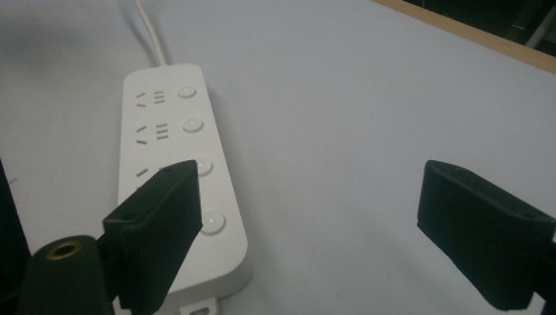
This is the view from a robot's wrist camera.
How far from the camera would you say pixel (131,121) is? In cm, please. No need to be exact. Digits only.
21
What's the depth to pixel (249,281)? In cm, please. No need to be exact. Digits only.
17
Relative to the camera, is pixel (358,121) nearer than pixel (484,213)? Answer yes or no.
no
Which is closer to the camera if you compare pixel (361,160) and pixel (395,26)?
pixel (361,160)
